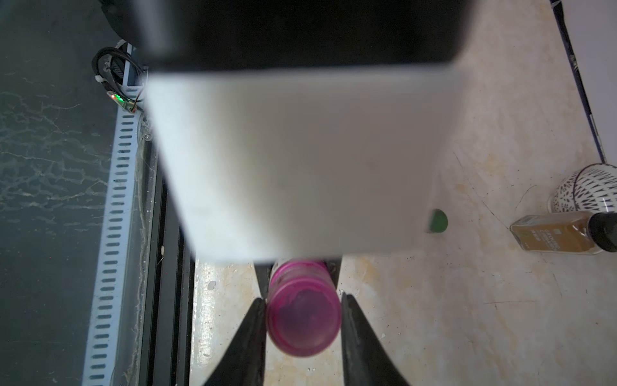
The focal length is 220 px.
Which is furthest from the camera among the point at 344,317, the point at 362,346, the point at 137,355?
the point at 137,355

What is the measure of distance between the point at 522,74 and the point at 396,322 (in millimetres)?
493

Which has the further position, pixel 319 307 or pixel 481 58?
pixel 481 58

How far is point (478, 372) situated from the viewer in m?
0.31

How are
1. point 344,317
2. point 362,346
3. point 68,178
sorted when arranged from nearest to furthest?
point 362,346 → point 344,317 → point 68,178

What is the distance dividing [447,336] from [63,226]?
57.6 centimetres

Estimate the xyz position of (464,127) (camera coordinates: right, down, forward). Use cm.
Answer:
(29.3, -9.7, 38.6)

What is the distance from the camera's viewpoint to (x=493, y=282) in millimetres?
333

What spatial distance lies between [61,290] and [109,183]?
14.5 cm

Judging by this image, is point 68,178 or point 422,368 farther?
point 68,178

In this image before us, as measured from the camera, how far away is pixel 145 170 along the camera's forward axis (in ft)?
1.10

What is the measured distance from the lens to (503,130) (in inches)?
15.34

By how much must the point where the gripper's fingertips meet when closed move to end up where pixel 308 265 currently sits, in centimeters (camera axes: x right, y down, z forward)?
(0.3, -1.7, 0.4)

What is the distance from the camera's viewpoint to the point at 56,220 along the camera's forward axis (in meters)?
0.31

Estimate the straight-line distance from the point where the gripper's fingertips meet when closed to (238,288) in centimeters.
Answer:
24.8

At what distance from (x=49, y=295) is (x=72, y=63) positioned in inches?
13.36

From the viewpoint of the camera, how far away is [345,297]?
0.09 metres

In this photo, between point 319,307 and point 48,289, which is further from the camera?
point 48,289

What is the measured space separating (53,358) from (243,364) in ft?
1.33

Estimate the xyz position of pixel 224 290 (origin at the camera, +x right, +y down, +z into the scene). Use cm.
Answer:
(-10.9, 13.9, 30.8)

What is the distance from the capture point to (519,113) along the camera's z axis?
39.9cm

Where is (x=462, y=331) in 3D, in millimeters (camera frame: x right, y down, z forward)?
(238, 199, 316)

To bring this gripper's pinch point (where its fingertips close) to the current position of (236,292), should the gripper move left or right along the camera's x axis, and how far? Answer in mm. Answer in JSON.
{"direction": "left", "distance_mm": 92}

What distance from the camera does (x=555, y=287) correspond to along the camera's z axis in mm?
339

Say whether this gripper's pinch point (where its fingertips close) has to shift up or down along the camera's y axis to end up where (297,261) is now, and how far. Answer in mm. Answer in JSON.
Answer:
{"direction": "up", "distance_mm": 17}

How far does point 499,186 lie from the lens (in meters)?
0.37

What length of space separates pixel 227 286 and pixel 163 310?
91 mm
